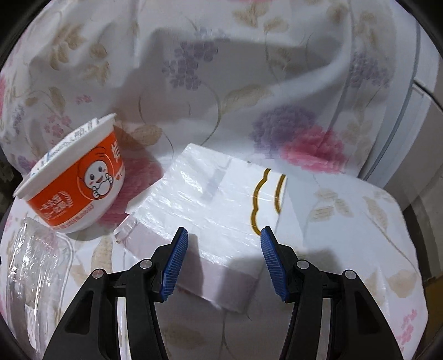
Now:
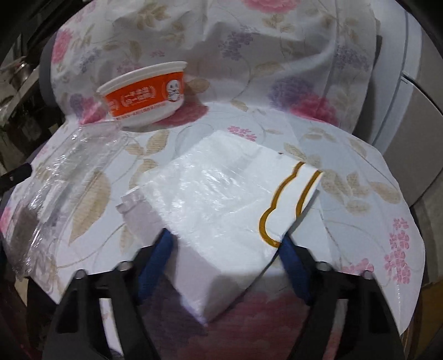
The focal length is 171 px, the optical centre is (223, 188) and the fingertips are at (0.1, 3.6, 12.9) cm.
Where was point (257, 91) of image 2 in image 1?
[232, 131]
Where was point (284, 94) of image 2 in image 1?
[274, 131]
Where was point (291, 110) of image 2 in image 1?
[284, 154]
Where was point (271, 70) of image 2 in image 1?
[252, 98]
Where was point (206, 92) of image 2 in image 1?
[159, 142]
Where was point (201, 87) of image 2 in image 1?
[151, 136]
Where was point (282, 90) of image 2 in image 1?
[271, 126]
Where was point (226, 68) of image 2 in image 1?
[181, 104]
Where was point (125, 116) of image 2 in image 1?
[54, 228]
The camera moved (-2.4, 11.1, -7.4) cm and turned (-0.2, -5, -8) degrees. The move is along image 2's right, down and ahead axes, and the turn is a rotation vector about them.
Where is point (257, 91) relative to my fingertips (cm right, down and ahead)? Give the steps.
In image 1: (232, 131)
Lens distortion: too large to triangulate
Depth by eye ≈ 26.8 cm
Right of the camera ≈ 6.2 cm
Down from the camera ≈ -17.5 cm
Offset = (right, down, depth) - fingertips = (6.2, -17.5, 26.8) - (0.1, 3.6, 12.9) = (6.1, -21.1, 13.9) cm
Would the fingertips close on that exact spot? no
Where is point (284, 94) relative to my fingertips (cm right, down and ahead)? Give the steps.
In image 1: (274, 131)
Lens distortion: too large to triangulate
Depth by eye ≈ 26.0 cm
Right of the camera ≈ 11.1 cm
Down from the camera ≈ -16.9 cm
Offset = (right, down, depth) - fingertips = (11.1, -16.9, 26.0) - (0.1, 3.6, 12.9) = (11.0, -20.5, 13.1) cm
Would the fingertips close on that exact spot? no
